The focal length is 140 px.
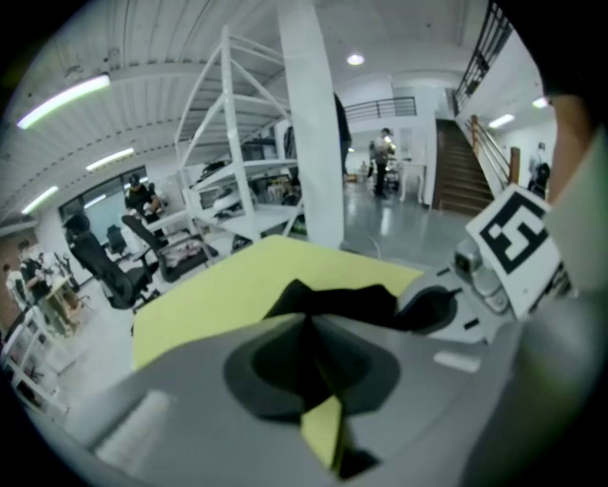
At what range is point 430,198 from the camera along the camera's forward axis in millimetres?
1992

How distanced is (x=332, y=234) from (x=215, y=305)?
99.9 centimetres

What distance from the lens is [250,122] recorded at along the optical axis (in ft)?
3.123

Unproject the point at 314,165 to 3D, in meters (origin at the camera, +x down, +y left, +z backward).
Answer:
(-0.529, -0.058, -0.887)

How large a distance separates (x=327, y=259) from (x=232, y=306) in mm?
294

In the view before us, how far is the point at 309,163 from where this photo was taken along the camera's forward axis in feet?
2.954

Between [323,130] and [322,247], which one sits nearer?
[322,247]

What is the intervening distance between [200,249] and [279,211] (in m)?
0.814

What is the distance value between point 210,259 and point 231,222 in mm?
368

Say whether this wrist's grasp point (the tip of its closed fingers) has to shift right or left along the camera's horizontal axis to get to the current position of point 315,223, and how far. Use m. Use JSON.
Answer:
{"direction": "right", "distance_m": 0.068}

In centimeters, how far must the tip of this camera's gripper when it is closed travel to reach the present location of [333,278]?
25.9

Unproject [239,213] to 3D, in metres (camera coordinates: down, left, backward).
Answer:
(-0.290, 0.634, -1.278)

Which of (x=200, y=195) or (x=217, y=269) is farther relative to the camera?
(x=200, y=195)

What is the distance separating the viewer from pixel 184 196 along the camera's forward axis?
12.462 ft

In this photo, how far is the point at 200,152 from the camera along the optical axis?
1.289 metres

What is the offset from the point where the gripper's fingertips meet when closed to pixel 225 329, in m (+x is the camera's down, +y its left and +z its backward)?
(0.131, 0.181, -0.146)

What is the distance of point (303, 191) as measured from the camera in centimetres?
104.1

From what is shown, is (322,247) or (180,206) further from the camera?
(180,206)

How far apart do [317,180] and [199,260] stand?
113.2cm

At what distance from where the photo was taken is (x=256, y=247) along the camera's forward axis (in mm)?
553

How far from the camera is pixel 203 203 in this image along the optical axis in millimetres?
4166

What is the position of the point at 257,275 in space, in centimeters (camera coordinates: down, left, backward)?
(9.3, 14.2, -40.3)

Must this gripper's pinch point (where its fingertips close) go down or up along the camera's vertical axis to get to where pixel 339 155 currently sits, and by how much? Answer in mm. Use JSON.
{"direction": "up", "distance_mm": 711}

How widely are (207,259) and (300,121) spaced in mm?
1279

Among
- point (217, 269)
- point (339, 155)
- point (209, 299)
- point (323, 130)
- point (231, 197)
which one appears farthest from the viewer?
point (231, 197)

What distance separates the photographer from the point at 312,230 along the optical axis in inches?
46.13

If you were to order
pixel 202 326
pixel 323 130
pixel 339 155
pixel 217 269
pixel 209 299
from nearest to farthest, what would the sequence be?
pixel 202 326
pixel 209 299
pixel 217 269
pixel 323 130
pixel 339 155
